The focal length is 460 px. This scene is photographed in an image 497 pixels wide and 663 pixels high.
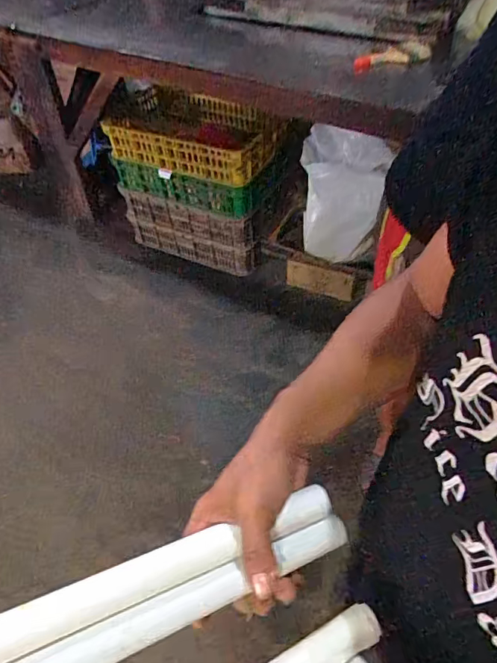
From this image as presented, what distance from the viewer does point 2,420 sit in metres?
1.44

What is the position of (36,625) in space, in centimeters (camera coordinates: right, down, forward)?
(-12.9, 17.8, 28.0)

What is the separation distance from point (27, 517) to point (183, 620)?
120.4cm

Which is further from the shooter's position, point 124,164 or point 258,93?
point 124,164

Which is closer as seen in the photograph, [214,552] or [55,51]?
[214,552]

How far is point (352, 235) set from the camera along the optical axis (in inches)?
53.21

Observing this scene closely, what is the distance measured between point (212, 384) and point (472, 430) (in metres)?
1.38

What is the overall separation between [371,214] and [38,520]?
50.42 inches

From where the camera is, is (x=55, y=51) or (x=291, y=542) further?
(x=55, y=51)

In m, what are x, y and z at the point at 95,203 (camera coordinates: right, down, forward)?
(-0.604, -0.507, 1.828)

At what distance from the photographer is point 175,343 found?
1.66 meters

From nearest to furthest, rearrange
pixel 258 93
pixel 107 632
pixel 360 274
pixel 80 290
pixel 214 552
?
pixel 107 632 < pixel 214 552 < pixel 258 93 < pixel 360 274 < pixel 80 290

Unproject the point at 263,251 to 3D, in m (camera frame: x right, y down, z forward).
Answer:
(0.056, -0.305, 1.774)

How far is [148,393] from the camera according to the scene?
154.5cm

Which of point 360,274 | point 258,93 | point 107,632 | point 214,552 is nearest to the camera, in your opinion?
point 107,632

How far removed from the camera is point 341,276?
1.65 metres

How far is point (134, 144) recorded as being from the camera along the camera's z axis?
5.148 ft

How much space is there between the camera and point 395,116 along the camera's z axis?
127.7cm

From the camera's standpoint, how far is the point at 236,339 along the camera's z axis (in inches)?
65.66

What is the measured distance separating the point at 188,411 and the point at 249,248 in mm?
653

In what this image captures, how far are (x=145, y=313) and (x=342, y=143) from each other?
93.0 cm

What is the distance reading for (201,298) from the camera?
5.904 feet

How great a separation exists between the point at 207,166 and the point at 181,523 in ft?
3.74
